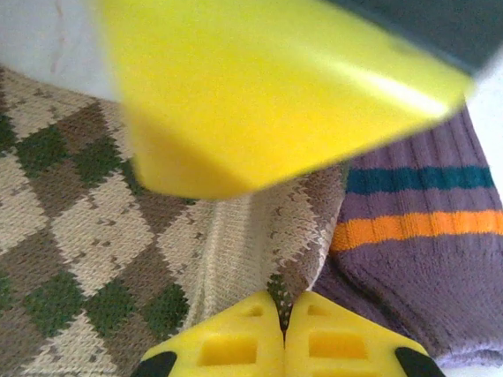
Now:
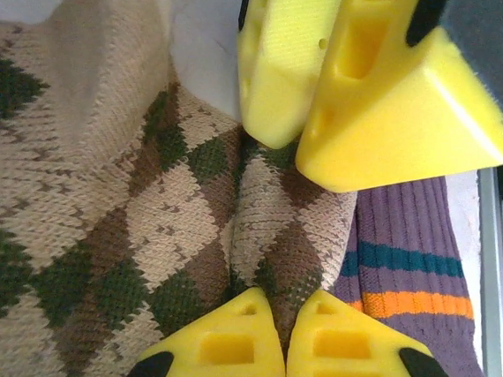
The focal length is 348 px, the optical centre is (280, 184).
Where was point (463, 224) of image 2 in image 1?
out of view
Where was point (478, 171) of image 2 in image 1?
out of view
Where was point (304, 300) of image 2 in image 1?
moved
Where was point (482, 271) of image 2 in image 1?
out of view
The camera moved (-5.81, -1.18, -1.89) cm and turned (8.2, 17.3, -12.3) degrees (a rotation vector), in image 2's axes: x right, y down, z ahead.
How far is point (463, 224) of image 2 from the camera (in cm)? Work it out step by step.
In image 1: out of view, so can't triangulate
Depth ≈ 22.6 cm
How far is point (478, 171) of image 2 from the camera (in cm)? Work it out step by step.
In image 1: out of view, so can't triangulate
Depth ≈ 27.1 cm
